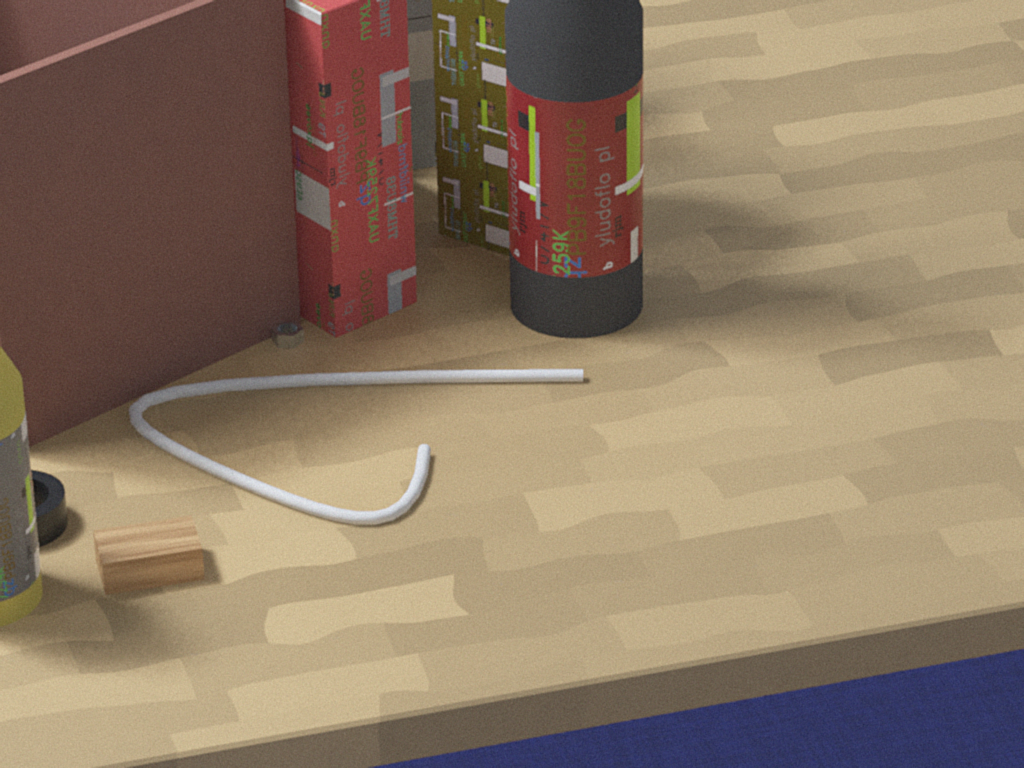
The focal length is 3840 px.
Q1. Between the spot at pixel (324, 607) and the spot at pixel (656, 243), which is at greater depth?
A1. The spot at pixel (656, 243).

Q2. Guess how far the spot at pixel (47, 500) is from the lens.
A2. 2.00 m.

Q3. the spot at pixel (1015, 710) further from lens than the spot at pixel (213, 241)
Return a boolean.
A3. True

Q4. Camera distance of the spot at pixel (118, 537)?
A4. 1.97 m.

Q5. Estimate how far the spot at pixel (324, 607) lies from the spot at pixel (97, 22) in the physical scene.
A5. 0.45 m.

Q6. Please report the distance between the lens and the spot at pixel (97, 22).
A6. 2.22 m.

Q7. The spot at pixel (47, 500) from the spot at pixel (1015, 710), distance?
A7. 1.54 m.

